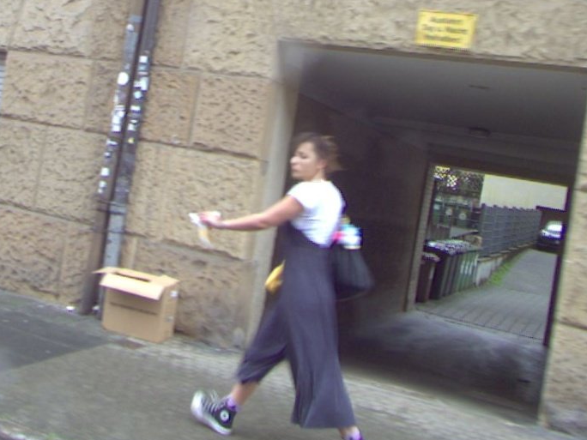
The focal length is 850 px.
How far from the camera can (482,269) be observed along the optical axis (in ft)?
72.7

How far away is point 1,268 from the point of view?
747cm

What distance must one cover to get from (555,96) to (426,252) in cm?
1049

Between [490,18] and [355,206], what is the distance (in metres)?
2.18

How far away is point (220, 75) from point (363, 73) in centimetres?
167

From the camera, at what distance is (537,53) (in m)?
6.04

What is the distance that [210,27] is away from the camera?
6.81m

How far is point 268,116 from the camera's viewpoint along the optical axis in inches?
264

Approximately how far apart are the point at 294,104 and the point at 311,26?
0.84 meters

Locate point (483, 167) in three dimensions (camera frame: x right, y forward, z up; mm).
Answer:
(3143, 15364, 895)

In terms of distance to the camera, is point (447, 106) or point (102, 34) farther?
point (447, 106)

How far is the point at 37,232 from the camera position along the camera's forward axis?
7337mm

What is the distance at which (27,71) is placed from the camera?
7405 millimetres

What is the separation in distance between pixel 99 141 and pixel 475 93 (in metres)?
3.48

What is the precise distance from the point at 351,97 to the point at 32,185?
4.15 meters

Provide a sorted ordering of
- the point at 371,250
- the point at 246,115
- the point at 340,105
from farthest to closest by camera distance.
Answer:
the point at 340,105, the point at 246,115, the point at 371,250

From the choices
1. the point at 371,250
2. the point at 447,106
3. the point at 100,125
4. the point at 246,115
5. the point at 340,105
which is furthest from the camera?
the point at 340,105

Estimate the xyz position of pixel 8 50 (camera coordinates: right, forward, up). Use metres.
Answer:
(-2.64, 7.49, 1.51)

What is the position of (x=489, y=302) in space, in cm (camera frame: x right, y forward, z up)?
(397, 1916, -162)

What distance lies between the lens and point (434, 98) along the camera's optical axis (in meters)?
8.91

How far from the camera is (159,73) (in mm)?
6985

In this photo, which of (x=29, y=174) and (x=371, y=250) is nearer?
(x=371, y=250)

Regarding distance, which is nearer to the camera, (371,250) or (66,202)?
(371,250)
